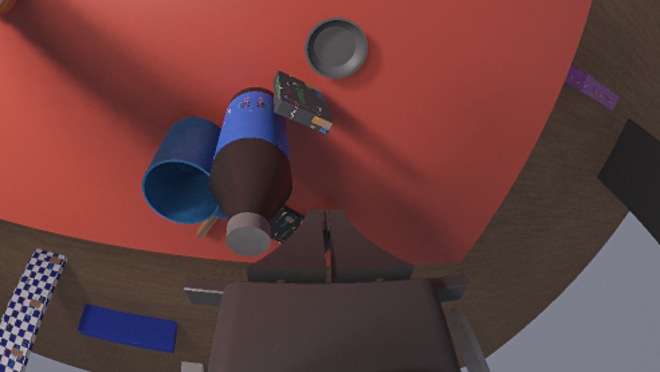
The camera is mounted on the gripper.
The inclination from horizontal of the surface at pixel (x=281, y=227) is 0 deg.
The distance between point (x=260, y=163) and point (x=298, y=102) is 7.8 cm.
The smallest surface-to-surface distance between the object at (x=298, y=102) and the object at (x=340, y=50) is 1.8 cm.
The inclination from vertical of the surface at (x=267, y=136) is 0 deg.
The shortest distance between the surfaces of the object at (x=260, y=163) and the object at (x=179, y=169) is 1.1 cm.
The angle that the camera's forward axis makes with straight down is 40 deg.
